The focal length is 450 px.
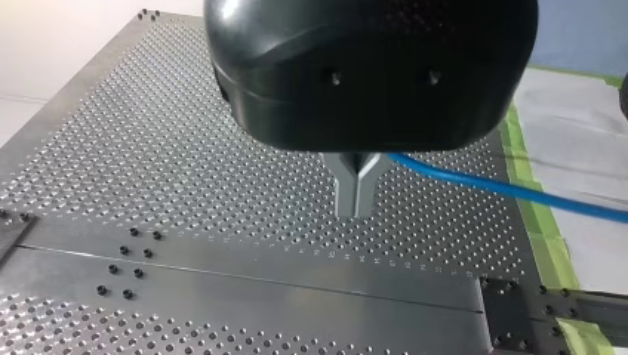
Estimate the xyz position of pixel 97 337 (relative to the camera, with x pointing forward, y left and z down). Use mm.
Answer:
(479, 235, 155)

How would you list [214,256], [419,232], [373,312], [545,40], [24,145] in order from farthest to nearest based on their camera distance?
1. [545,40]
2. [24,145]
3. [419,232]
4. [214,256]
5. [373,312]

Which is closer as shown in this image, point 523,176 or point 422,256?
point 422,256

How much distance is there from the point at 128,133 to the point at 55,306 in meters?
0.321

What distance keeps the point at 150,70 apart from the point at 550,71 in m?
0.882

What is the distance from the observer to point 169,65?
898 mm

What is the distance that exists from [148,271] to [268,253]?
5.72 inches

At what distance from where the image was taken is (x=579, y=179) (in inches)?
29.87

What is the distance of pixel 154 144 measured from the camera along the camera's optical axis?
2.353ft

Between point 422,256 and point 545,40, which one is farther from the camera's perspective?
point 545,40

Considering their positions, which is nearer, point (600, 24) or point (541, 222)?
point (541, 222)

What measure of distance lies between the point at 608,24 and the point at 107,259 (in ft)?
4.228

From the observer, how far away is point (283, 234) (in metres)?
0.605

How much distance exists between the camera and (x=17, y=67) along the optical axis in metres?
1.777

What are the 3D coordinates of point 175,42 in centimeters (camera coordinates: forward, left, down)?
(97.5, 31.0, -32.3)

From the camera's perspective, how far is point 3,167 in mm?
646

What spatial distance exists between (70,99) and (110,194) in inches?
10.38

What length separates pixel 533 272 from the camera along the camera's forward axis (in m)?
0.595

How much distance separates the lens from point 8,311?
488mm

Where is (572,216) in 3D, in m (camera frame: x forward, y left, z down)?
(0.682, -0.382, 0.038)

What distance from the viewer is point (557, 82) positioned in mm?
1013

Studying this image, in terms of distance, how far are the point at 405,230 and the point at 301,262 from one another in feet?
0.523

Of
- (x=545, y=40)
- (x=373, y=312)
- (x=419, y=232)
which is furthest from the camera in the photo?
(x=545, y=40)
